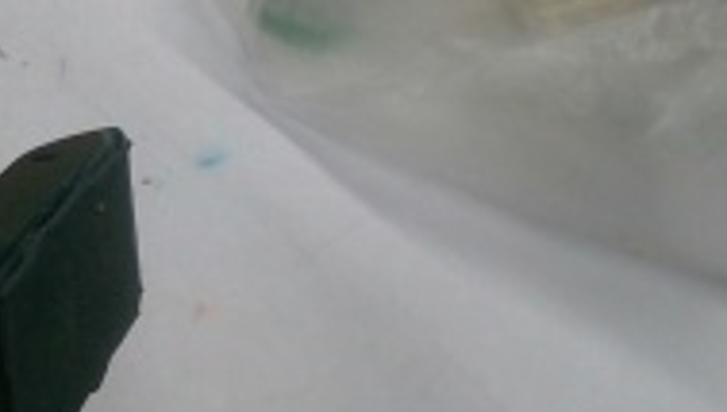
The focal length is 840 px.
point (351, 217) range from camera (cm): 25.2
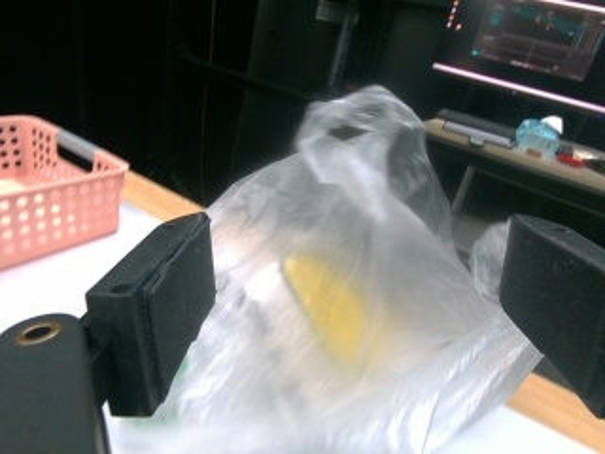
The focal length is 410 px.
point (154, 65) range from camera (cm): 147.5
